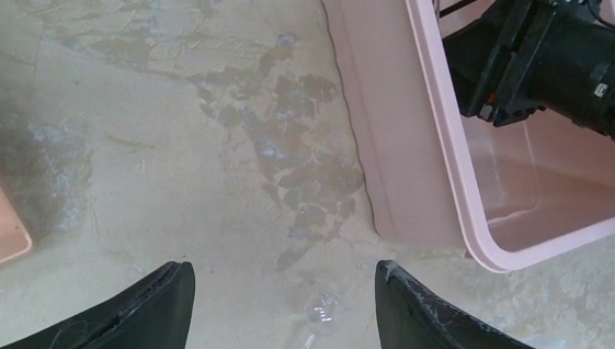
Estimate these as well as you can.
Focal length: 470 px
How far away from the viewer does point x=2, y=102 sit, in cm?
The camera is 31.3 cm from point x=2, y=102.
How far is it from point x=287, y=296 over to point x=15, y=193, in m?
Looks like 0.207 m.
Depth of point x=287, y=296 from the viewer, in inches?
Maybe 14.8 in.
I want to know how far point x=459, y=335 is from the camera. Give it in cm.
Point x=459, y=335 sits about 8.5 cm away.
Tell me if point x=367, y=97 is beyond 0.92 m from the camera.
No
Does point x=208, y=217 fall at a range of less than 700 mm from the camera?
Yes
